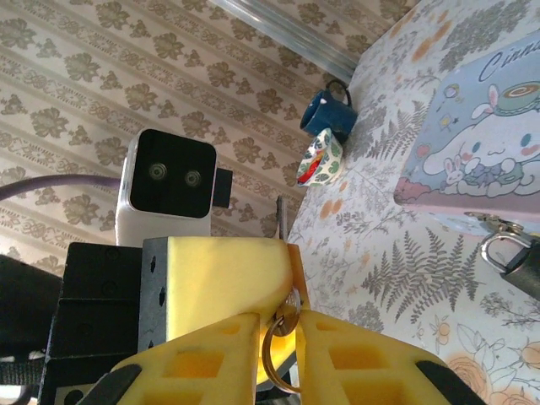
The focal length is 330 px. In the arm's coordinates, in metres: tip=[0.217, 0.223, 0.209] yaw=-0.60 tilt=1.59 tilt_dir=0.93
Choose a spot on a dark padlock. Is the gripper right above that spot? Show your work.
Dark padlock: pixel (522, 264)
Where the gripper would land: (276, 327)
Gap right in the image: about 0.034 m
Gap up in the image: about 0.101 m
Image right, in the arm's axes = (cos(yaw), sin(yaw)) = (cos(-0.60), sin(-0.60)) = (0.825, -0.565)
Image up, in the arm's axes = (-sin(yaw), cos(yaw)) = (0.565, 0.825)
Move = gap right * image right + gap up * image up = 0.034 * (0.825, -0.565) + 0.101 * (0.565, 0.825) = (0.085, 0.064) m
Target = tip + move = (0.217, 0.223) + (0.085, 0.064) = (0.302, 0.287) m
Distance to move = sqrt(0.085^2 + 0.064^2) = 0.106 m
Lined up (within 0.02 m)? 0.106 >= 0.02, so no
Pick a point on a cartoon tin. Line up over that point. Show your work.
Cartoon tin: pixel (472, 161)
Where the gripper would land: (276, 327)
Gap right in the image: about 0.073 m
Gap up in the image: about 0.140 m
Image right, in the arm's axes = (cos(yaw), sin(yaw)) = (cos(-0.60), sin(-0.60)) = (0.825, -0.565)
Image up, in the arm's axes = (-sin(yaw), cos(yaw)) = (0.565, 0.825)
Move = gap right * image right + gap up * image up = 0.073 * (0.825, -0.565) + 0.140 * (0.565, 0.825) = (0.139, 0.074) m
Target = tip + move = (0.217, 0.223) + (0.139, 0.074) = (0.356, 0.297) m
Distance to move = sqrt(0.139^2 + 0.074^2) = 0.157 m
Lined up to begin with (within 0.02 m)? 0.157 >= 0.02, so no
